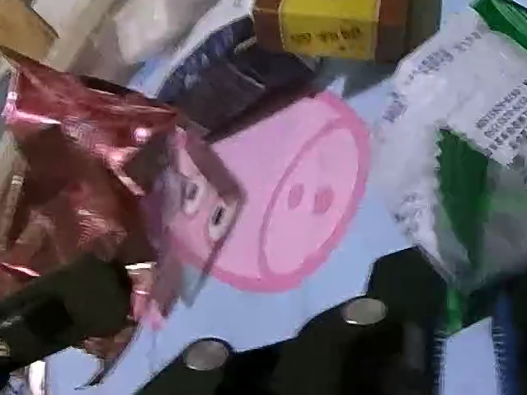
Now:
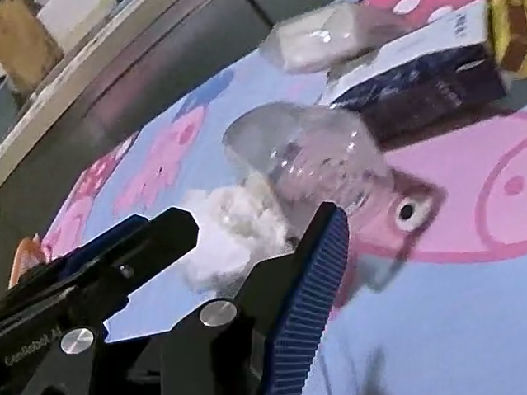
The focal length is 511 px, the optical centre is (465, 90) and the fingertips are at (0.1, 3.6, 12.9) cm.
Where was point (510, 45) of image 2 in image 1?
[256, 18]
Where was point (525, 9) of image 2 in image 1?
out of view
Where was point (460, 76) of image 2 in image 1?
[242, 57]
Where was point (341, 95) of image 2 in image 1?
[162, 85]
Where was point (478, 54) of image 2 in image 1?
[248, 29]
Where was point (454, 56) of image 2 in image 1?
[231, 34]
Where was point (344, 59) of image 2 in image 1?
[173, 41]
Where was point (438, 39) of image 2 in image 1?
[225, 12]
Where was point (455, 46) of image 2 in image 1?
[229, 22]
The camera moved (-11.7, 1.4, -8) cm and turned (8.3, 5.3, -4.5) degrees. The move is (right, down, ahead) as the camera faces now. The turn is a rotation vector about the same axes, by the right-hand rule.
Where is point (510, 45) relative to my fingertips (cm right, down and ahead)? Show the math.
Same point in image 1: (256, 18)
Lens distortion: large, but it mostly cancels out here
Corrected for the turn = (256, 18) rotated by (-8.3, -5.3, 4.5) degrees = (205, 72)
Shift in x = 205 - 510 = -305 px
Pixels from centre = 205 - 465 = -260 px
Depth = (focal length * move right - pixels from centre * move ahead) / shift = (511 * (-11.7) - (-260) * (-8)) / (-305) = (-5978.7 - 2080) / (-305) = -8058.7 / (-305) = 26.4 cm
Right of the camera = (x - centre x) * depth / focal length = (510 - 465) * 26.4 / 511 = 2.3 cm
Down from the camera = (y - centre y) * depth / focal length = (45 - 90) * 26.4 / 511 = -2.3 cm
From the fingertips = (right, down, depth) - fingertips = (2.3, -2.3, 26.4) - (0.1, 3.6, 12.9) = (2.2, -5.9, 13.5) cm
Between the fingers? no
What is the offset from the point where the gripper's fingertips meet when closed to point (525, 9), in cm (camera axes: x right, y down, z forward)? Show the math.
Same point in image 1: out of view, so can't triangulate
Depth ~ 27.3 cm
Right of the camera = (x - centre x) * depth / focal length = (525 - 465) * 27.3 / 511 = 3.2 cm
Down from the camera = (y - centre y) * depth / focal length = (9 - 90) * 27.3 / 511 = -4.3 cm
From the fingertips = (right, down, depth) - fingertips = (3.2, -4.3, 27.3) - (0.1, 3.6, 12.9) = (3.1, -7.9, 14.4) cm
Between the fingers? no
